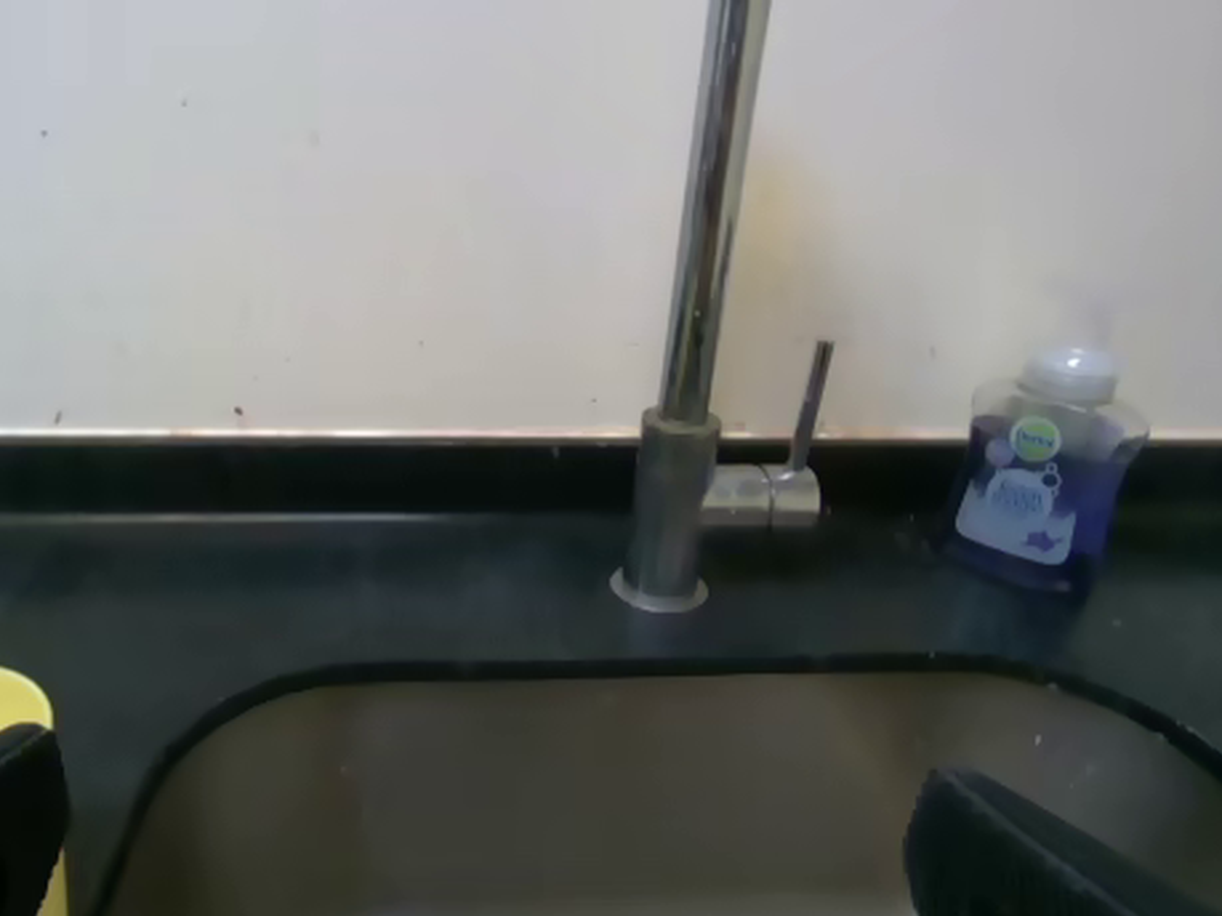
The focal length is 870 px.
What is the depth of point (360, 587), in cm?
38.3
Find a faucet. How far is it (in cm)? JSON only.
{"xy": [693, 493], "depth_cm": 35.9}
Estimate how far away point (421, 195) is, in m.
0.390
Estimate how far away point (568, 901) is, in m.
0.301
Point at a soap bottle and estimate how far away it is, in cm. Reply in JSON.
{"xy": [1055, 435], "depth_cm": 38.2}
